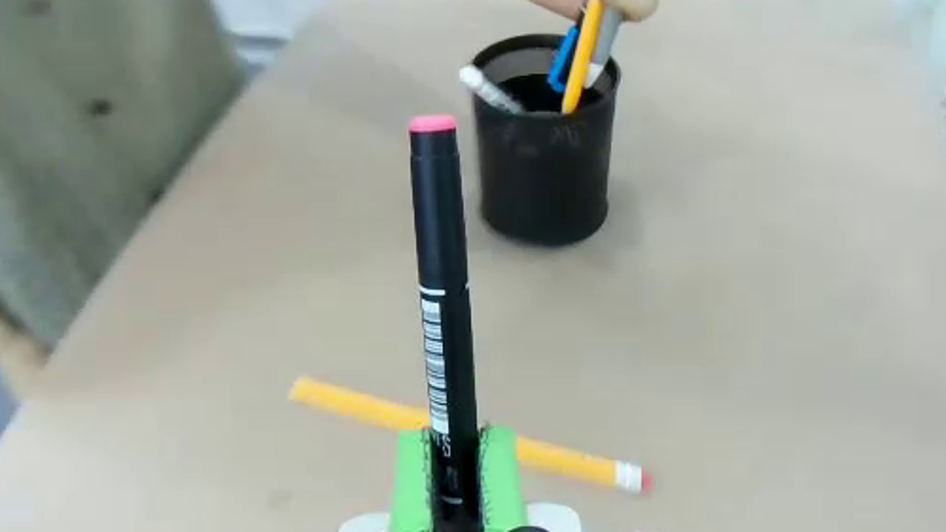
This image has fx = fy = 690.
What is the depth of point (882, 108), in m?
0.455
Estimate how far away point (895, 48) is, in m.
0.510
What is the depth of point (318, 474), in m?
0.324
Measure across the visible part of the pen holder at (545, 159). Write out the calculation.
Actual span ≈ 12.4 cm
Opposite edges: (546, 35), (546, 245)
Apparent span = 245 − 35 = 210 px
